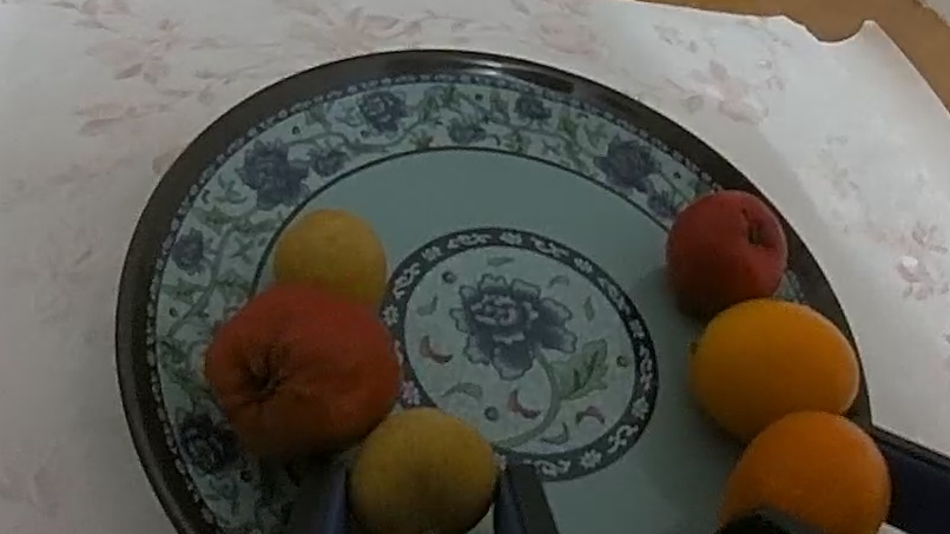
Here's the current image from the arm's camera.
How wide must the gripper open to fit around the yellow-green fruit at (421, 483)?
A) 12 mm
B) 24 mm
B)

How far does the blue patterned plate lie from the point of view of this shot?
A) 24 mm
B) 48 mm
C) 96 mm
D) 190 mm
D)

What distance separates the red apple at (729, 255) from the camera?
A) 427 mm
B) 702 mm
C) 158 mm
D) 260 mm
C)

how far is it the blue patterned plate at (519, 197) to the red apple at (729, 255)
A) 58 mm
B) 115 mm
A)

